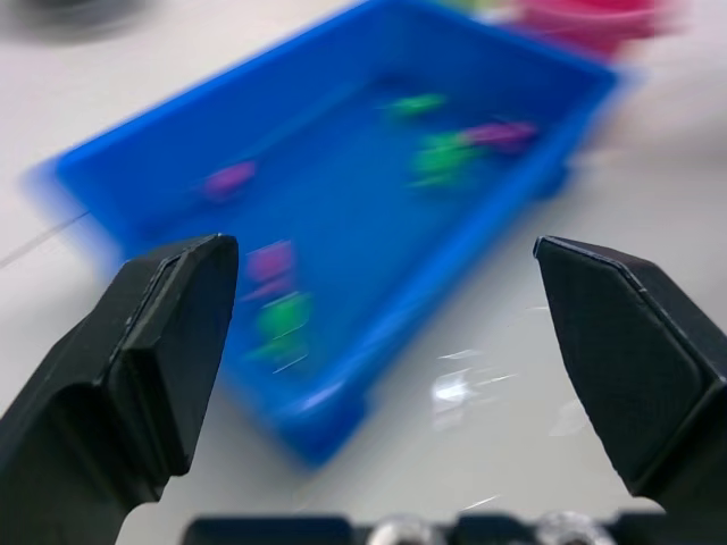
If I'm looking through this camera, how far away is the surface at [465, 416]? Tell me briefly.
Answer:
Maybe 21.8 cm.
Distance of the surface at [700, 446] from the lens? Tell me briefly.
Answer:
Its depth is about 5.8 cm.
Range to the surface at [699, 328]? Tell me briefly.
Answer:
It's about 6.1 cm away.
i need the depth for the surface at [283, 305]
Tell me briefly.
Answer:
23.4 cm from the camera.
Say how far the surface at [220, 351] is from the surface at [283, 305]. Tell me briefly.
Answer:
About 14.9 cm apart.
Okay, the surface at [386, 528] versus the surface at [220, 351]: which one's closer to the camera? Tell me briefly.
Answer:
The surface at [386, 528] is closest.
